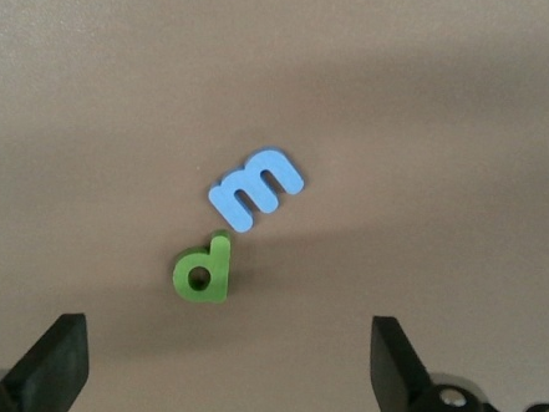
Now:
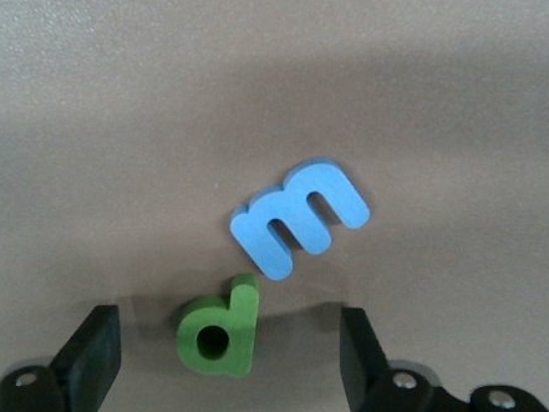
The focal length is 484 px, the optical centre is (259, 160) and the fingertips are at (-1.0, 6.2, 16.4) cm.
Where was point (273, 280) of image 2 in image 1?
[239, 232]
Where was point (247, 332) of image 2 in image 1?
[223, 270]
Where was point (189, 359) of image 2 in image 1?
[182, 291]
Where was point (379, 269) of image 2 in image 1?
[315, 223]
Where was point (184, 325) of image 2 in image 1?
[178, 267]
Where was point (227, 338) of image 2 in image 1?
[209, 274]
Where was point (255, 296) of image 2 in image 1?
[228, 244]
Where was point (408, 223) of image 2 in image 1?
[332, 190]
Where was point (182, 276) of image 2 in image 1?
[175, 233]
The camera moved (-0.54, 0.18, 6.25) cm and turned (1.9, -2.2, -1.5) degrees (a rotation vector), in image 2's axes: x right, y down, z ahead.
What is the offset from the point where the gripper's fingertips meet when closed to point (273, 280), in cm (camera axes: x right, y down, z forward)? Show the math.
In image 1: (239, 232)
Lens distortion: small
Corrected for the turn = (239, 232) rotated by (-1.9, 2.2, 1.5) degrees = (255, 248)
Parallax in y = 248 - 280 = -32 px
Pixels from centre = 248 - 160 = 88 px
Depth = (focal length * move down - pixels from centre * move ahead) / parallax = (484 * 0.18 - 88 * 6.25) / (-32) = (87.12 - 550) / (-32) = -462.88 / (-32) = 14.5 cm
Right of the camera = (x - centre x) * depth / focal length = (273 - 259) * 14.5 / 484 = 0.4 cm
Down from the camera = (y - centre y) * depth / focal length = (280 - 160) * 14.5 / 484 = 3.6 cm
Offset = (right, down, depth) - fingertips = (0.4, 3.6, 14.5) - (-1.0, 6.2, 16.4) = (1.4, -2.6, -1.9) cm
If I closed now, would that point be between the fingertips? no
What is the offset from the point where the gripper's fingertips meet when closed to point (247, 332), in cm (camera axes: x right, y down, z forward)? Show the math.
In image 1: (223, 270)
Lens distortion: small
Corrected for the turn = (223, 270) rotated by (-1.9, 2.2, 1.5) degrees = (238, 286)
Parallax in y = 286 - 332 = -46 px
Pixels from centre = 286 - 160 = 126 px
Depth = (focal length * move down - pixels from centre * move ahead) / parallax = (484 * 0.18 - 126 * 6.25) / (-46) = (87.12 - 787.5) / (-46) = -700.38 / (-46) = 15.2 cm
Right of the camera = (x - centre x) * depth / focal length = (247 - 259) * 15.2 / 484 = -0.4 cm
Down from the camera = (y - centre y) * depth / focal length = (332 - 160) * 15.2 / 484 = 5.4 cm
Offset = (right, down, depth) - fingertips = (-0.4, 5.4, 15.2) - (-1.0, 6.2, 16.4) = (0.6, -0.8, -1.2) cm
If I closed now, would that point be between the fingertips? yes
